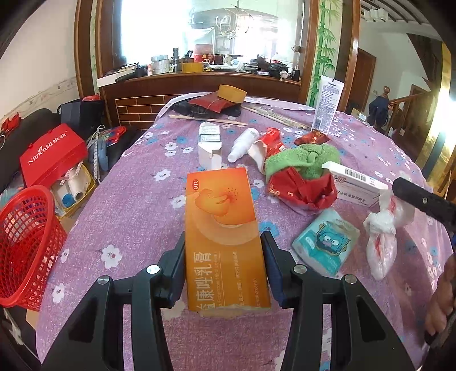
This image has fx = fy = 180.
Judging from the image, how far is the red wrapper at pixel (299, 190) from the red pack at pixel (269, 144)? 8.3 cm
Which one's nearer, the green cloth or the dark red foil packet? the green cloth
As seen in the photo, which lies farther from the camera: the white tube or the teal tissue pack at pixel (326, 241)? the white tube
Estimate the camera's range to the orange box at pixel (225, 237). 10.2 cm
